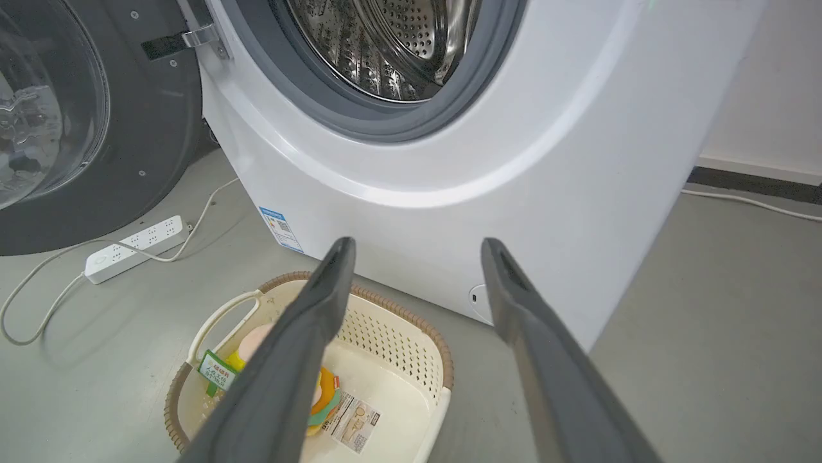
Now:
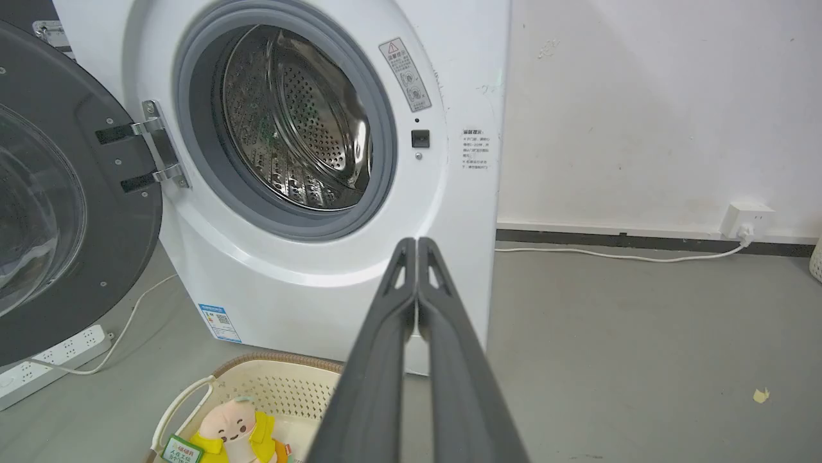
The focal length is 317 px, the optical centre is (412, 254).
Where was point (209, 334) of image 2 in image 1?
[273, 239]
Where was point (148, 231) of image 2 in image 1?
[184, 113]
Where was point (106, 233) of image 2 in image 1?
[136, 113]
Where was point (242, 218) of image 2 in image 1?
[291, 103]
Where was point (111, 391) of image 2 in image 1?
[183, 283]
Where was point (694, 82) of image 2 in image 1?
out of view
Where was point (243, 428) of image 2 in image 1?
hidden
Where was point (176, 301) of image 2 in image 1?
[249, 200]
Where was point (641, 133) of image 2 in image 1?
out of view
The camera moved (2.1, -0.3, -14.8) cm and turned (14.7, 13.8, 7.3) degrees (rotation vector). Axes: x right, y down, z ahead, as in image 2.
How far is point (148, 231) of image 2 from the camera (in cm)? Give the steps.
In image 1: (184, 113)
Lens distortion: small
Without the rotation = (184, 113) rotated by (-14.7, -13.8, -7.3) degrees = (52, 220)
Disparity in x = 52 - 148 = -96 px
Pixels from centre = 52 - 412 = -360 px
Depth = (focal length · move right - pixels from centre · move ahead) / disparity = (317 · 2.1 - (-360) · (-14.8)) / (-96) = (665.7 - 5328) / (-96) = -4662.3 / (-96) = 48.6 cm
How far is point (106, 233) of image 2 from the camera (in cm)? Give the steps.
In image 1: (136, 113)
Lens distortion: too large to triangulate
Depth by eye ≈ 45.4 cm
